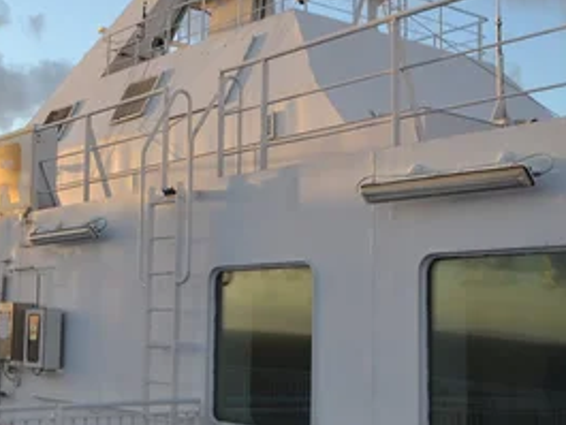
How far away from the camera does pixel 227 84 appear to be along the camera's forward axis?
35.4 feet

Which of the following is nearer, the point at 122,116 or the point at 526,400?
the point at 526,400

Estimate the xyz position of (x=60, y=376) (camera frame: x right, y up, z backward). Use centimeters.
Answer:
(-211, -156, -966)

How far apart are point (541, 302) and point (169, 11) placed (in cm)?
974

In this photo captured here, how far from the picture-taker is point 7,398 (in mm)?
10376

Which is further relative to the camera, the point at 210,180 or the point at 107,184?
the point at 107,184

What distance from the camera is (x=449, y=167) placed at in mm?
6540

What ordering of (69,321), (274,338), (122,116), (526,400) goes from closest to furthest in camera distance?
(526,400), (274,338), (69,321), (122,116)

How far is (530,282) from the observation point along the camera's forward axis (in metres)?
6.09

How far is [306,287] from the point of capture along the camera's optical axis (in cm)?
746

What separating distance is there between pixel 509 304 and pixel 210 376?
2.80 meters

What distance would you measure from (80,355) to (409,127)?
3647mm

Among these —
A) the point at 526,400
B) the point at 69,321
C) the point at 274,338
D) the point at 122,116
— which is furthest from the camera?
the point at 122,116

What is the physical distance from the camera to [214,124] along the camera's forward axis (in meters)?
10.5

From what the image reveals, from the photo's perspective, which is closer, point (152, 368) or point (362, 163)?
point (362, 163)

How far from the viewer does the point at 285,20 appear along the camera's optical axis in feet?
36.2

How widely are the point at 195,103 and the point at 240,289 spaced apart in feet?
12.0

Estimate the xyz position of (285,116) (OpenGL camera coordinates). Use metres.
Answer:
(0.02, 0.93, -9.97)

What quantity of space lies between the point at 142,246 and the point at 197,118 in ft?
7.84

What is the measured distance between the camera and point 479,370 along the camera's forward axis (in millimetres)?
6309

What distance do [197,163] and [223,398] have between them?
2813 mm

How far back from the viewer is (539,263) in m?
6.06

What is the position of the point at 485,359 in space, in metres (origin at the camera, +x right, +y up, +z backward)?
(1.20, -0.88, -6.28)
